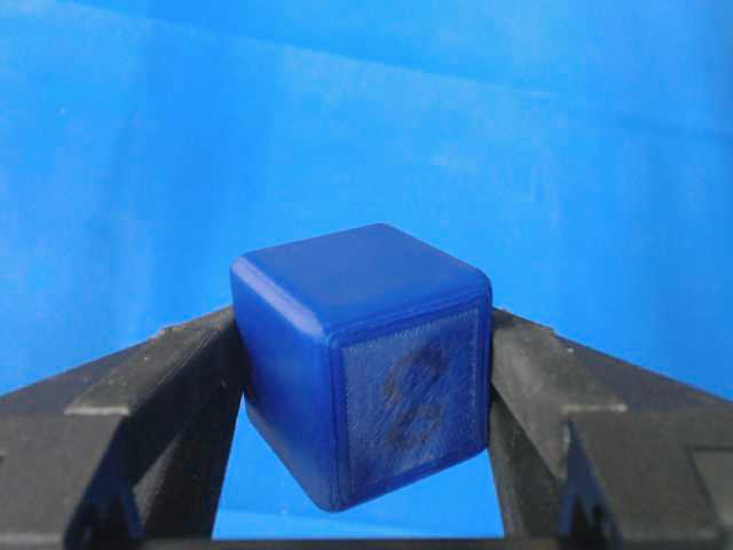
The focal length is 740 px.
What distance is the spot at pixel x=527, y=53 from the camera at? 49.0 centimetres
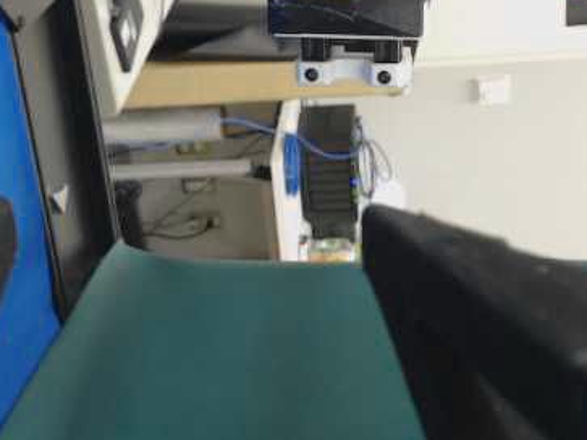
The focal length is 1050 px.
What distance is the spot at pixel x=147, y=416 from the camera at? 77.8 centimetres
